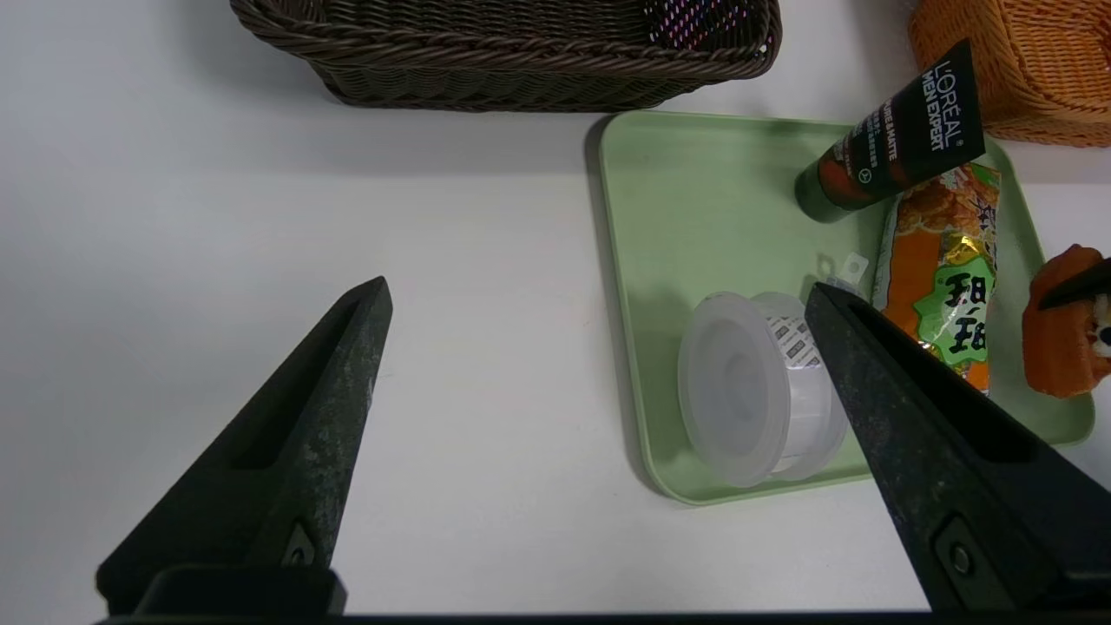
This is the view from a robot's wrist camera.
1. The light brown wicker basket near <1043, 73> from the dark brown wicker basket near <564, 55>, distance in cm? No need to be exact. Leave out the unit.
53
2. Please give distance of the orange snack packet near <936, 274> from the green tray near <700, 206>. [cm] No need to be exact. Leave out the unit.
17
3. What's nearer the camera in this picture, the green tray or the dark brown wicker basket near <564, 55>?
dark brown wicker basket
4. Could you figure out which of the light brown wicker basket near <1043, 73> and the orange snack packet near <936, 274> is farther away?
light brown wicker basket
